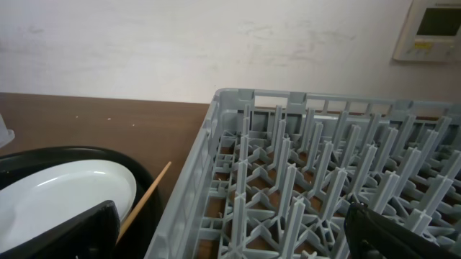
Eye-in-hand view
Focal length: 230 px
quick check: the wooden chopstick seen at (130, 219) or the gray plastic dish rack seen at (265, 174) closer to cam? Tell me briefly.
Looks like the wooden chopstick.
